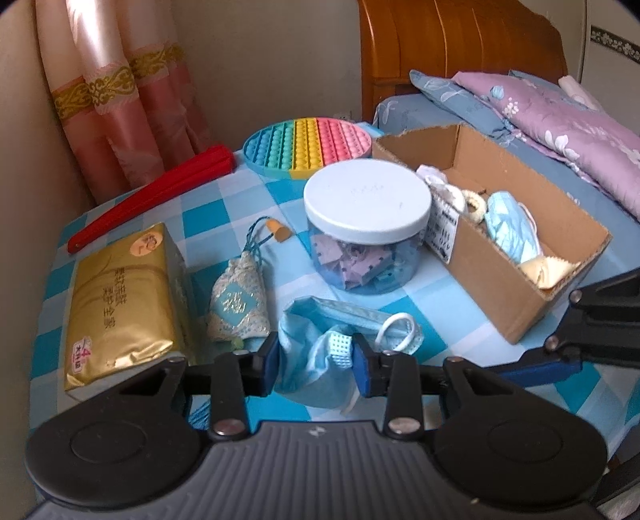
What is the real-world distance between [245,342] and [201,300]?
64 mm

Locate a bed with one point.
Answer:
[560, 120]

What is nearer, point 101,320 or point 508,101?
point 101,320

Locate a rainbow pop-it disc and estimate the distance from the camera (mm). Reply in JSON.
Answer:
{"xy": [308, 144], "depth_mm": 423}

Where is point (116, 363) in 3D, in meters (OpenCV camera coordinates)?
(-0.120, 0.056, 0.142)

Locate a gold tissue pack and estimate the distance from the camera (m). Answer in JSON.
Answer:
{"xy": [120, 300], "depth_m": 0.172}

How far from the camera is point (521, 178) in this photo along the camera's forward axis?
25.4 centimetres

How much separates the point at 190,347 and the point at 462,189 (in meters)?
0.330

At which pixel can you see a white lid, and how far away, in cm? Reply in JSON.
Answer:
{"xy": [366, 236], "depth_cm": 19.3}

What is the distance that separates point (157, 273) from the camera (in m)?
0.189

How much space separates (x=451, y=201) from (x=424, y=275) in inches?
2.80

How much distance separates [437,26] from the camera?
2.742 ft

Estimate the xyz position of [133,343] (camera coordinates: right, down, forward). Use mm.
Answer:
(-110, 45, 151)

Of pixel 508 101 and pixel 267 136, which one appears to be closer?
pixel 267 136

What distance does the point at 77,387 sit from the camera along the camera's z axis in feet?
0.434

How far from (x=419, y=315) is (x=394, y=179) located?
109 mm

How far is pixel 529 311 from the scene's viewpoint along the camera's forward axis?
16.1cm

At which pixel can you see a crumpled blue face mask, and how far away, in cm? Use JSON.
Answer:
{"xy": [320, 340], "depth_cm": 14.0}

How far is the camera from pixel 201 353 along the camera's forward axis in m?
0.197

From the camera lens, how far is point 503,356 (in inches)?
7.43

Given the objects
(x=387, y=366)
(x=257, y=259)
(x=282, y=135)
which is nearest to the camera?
(x=387, y=366)

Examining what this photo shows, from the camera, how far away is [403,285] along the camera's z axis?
244 mm

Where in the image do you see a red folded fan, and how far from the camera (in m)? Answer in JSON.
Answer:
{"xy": [152, 196], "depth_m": 0.354}
